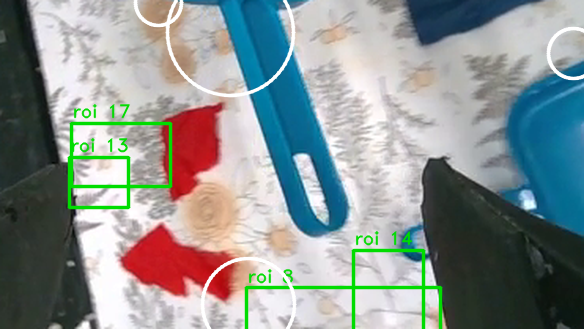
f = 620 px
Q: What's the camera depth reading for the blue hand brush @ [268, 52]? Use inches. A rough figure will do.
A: About 7 in from the camera.
